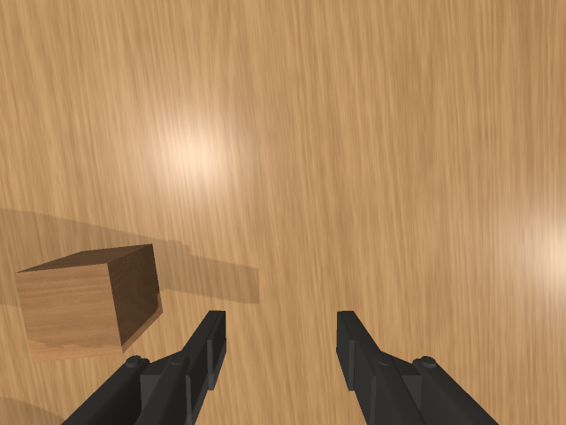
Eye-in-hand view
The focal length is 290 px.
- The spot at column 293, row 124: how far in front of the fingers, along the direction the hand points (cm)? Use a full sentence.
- Ignoring sideways offset, the spot at column 293, row 124 is ahead of the fingertips along the tool axis by 3.8 centimetres.
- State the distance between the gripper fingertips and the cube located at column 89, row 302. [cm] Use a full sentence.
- The distance from the fingertips to the cube located at column 89, row 302 is 9.2 centimetres.
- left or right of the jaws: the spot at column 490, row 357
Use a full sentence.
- To grasp the spot at column 490, row 357, the jaws have to slide right.
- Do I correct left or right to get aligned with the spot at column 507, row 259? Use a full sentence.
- In this image, the spot at column 507, row 259 sits on the gripper's right.
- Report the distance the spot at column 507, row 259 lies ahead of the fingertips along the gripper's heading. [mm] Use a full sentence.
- Counting only the direction the gripper points, the spot at column 507, row 259 is ahead of the jaw tips by 35 millimetres.
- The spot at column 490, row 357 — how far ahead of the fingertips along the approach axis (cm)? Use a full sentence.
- The axial distance from the jaws to the spot at column 490, row 357 is 3.4 centimetres.
